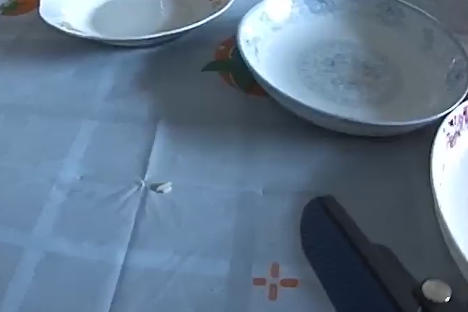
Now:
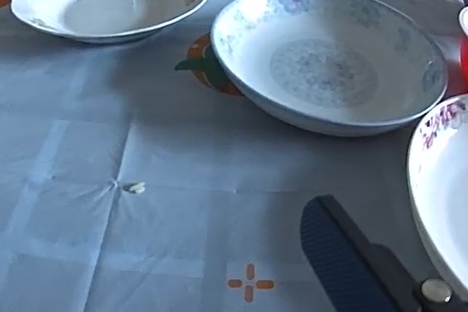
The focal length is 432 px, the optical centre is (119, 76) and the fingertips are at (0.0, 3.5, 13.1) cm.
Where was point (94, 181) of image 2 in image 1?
[122, 181]
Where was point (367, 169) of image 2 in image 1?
[393, 169]
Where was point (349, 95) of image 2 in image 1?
[374, 95]
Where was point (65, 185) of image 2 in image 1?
[92, 185]
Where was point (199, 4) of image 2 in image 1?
[225, 6]
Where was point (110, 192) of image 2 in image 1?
[137, 192]
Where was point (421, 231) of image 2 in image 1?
[445, 232]
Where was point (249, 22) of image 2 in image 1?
[275, 24]
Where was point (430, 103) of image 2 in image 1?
[454, 102]
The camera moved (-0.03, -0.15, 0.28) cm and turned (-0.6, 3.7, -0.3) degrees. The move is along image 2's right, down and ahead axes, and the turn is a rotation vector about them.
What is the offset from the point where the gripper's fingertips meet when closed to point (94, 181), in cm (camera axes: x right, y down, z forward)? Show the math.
Match in image 1: (122, 181)
Lens distortion: small
With the camera's turn undone = (122, 181) rotated by (0.6, -3.7, 0.3) degrees = (94, 176)
Parallax in y = 176 - 181 = -5 px, too small to triangulate
Estimated depth: about 24.1 cm
Right of the camera = (x - centre x) * depth / focal length = (94 - 119) * 24.1 / 432 = -1.4 cm
Down from the camera = (y - centre y) * depth / focal length = (181 - 76) * 24.1 / 432 = 5.9 cm
Offset = (right, down, depth) - fingertips = (-1.4, 5.9, 24.1) - (0.0, 3.5, 13.1) = (-1.4, 2.4, 11.0) cm
Between the fingers? no
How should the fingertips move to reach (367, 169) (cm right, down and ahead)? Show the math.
Match in image 1: (393, 169)
Lens distortion: too large to triangulate
Estimated depth: about 22.0 cm
Right of the camera: about 14.6 cm
Down from the camera: about 5.5 cm
Offset = (right, down, depth) - fingertips = (14.6, 5.5, 22.0) - (0.0, 3.5, 13.1) = (14.6, 2.0, 8.9) cm
Between the fingers? no
